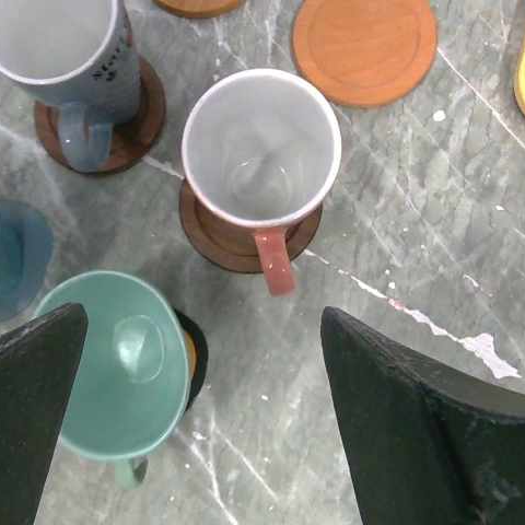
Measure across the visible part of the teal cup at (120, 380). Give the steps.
Actual span ≈ 11.5 cm
Endpoints: (98, 271), (141, 481)
Span in pixels = √((141 − 98)² + (481 − 271)²) = 214 px
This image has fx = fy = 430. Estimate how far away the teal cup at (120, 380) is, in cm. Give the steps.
Depth = focal length × actual span / span in pixels = 430 × 11.5 / 214 = 23.1 cm
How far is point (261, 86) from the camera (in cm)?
19.0
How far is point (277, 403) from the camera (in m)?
0.267
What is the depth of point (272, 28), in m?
0.283
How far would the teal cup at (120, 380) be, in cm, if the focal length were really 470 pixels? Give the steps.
Depth = focal length × actual span / span in pixels = 470 × 11.5 / 214 = 25.3 cm
